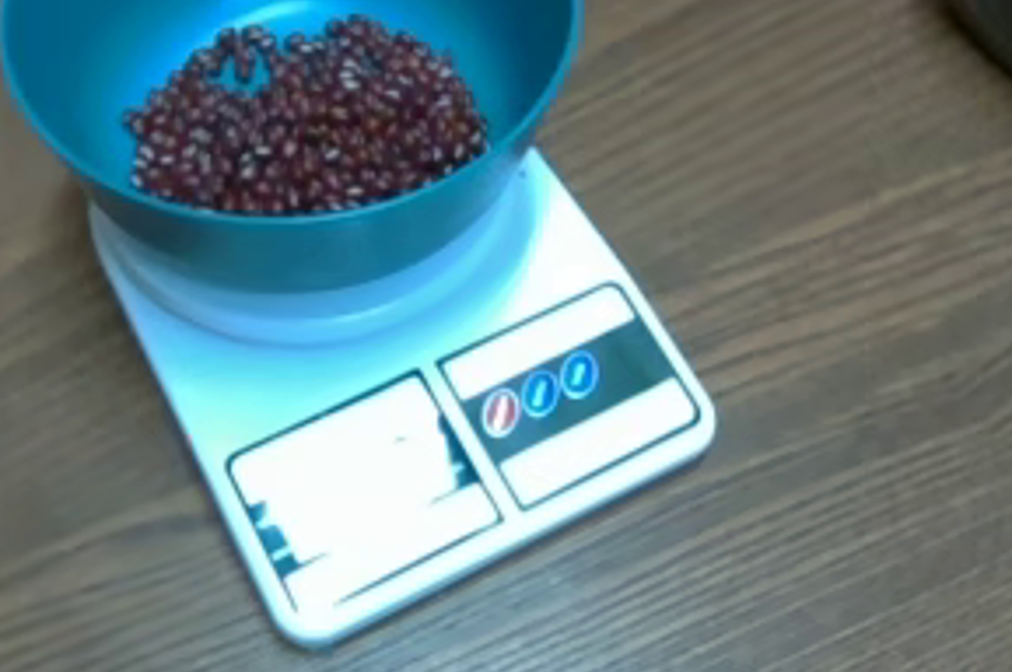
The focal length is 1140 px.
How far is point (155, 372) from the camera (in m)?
0.36
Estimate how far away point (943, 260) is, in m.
0.41
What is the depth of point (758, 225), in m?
0.41
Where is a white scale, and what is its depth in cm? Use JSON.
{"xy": [421, 411], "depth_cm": 35.5}
